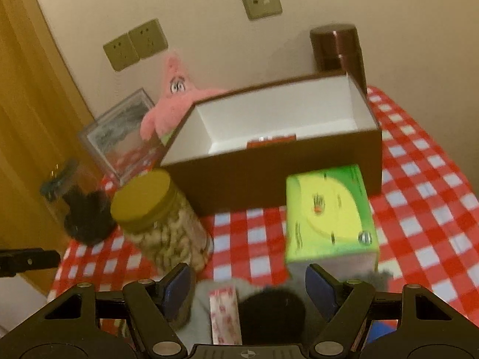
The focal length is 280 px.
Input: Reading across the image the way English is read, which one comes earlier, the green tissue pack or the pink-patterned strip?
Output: the pink-patterned strip
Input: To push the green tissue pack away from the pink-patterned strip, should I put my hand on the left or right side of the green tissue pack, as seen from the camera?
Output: left
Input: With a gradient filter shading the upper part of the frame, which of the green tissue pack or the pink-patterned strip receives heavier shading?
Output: the green tissue pack
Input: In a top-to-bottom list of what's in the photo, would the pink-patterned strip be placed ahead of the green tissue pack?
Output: no
